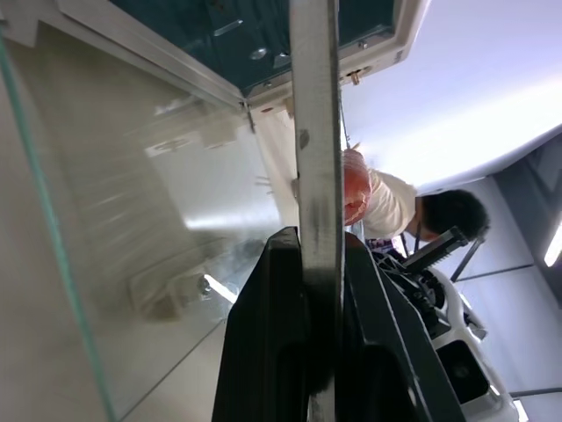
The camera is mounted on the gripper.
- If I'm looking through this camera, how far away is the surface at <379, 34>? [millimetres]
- 312 mm
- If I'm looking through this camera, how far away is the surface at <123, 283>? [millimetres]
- 148 mm
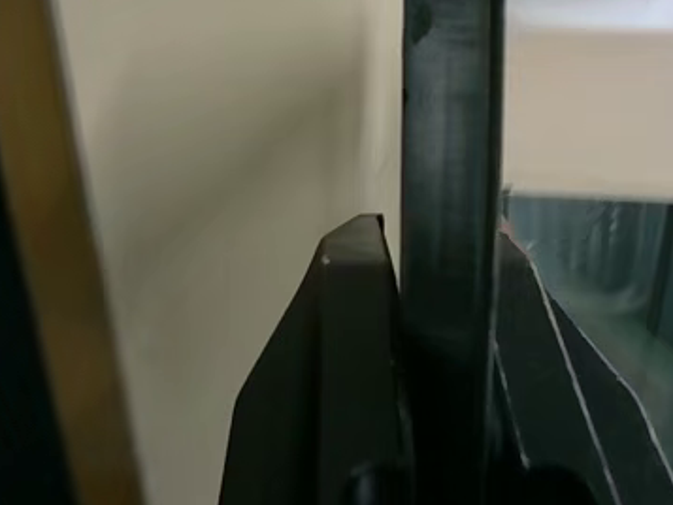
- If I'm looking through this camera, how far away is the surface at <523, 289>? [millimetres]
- 75 mm
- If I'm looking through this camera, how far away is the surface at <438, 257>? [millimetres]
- 63 mm
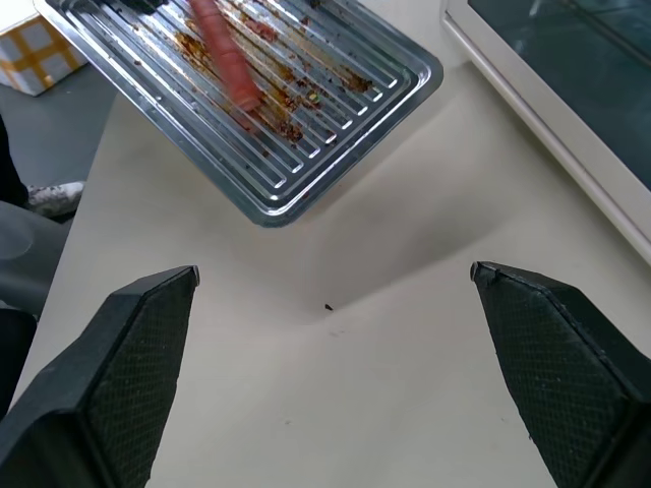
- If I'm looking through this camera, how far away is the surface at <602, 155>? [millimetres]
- 193 mm
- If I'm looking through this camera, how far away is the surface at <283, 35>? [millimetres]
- 246 mm
